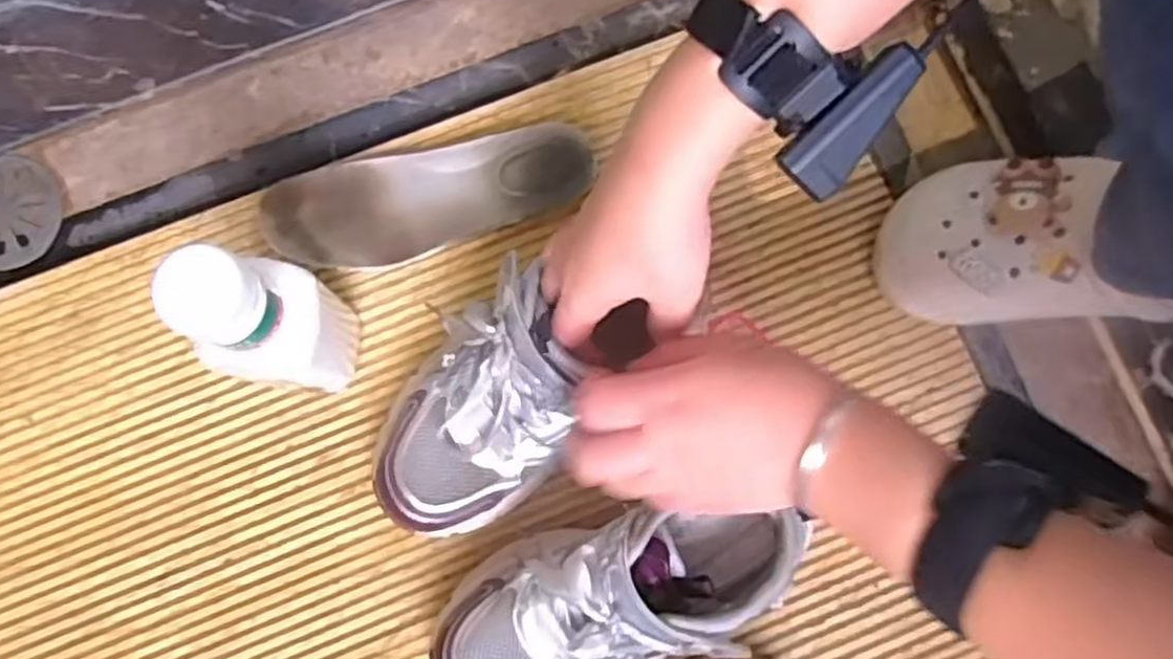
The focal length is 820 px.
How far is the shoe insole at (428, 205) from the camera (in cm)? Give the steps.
Opposite edges: (262, 232), (596, 168)
Real size ≈ 22.7 cm
Size in pixels = √((596 − 262)² + (232 − 168)²) = 340 px
Distance = focal length × real size / size in pixels = 820 × 22.7 / 340 = 54.7 cm
